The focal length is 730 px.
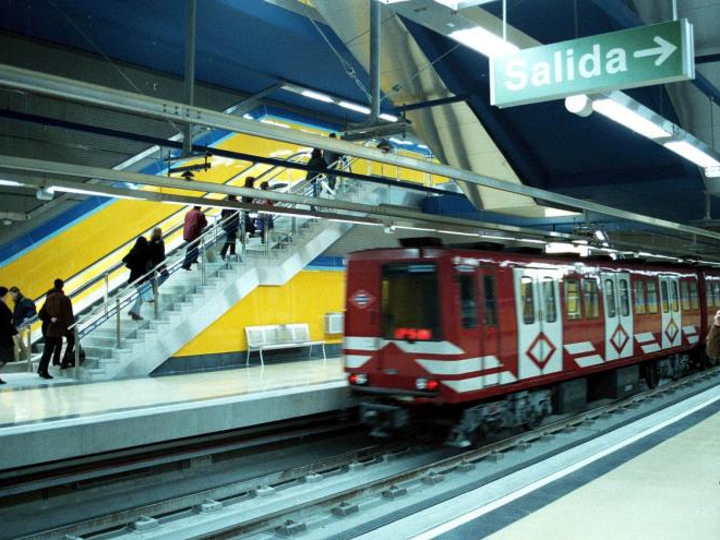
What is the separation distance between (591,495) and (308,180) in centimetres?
1082

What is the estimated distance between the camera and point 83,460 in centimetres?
805

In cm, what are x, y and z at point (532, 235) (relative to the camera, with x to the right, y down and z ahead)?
(335, -68, 1401)

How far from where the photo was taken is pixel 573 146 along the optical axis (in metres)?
14.2

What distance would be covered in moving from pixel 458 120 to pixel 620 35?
24.2 feet

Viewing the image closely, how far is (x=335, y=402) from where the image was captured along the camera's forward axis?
10.8 metres

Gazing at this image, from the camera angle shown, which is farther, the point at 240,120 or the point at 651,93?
the point at 651,93

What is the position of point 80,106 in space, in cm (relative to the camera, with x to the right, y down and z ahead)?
(-543, -318, 1442)

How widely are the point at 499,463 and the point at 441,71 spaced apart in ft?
20.2

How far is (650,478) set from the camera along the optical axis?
6.45 metres

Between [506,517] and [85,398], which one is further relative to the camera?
[85,398]

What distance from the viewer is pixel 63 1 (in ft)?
38.9

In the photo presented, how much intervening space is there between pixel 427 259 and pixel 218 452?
361 cm

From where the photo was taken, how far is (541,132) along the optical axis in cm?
1396

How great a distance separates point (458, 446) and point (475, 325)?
1.84 meters

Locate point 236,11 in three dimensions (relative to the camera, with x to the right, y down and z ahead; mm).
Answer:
(-2037, -4263, 12132)

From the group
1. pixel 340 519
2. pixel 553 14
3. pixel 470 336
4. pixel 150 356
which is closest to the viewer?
pixel 340 519

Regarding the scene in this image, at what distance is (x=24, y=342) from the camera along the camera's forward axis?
14.0m

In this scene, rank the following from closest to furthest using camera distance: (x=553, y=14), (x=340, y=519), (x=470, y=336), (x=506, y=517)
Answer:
(x=506, y=517) < (x=340, y=519) < (x=470, y=336) < (x=553, y=14)

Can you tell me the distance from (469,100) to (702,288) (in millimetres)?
8932

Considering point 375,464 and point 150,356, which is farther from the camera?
point 150,356

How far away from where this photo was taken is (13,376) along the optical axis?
1240cm

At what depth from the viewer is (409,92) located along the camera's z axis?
39.2 feet
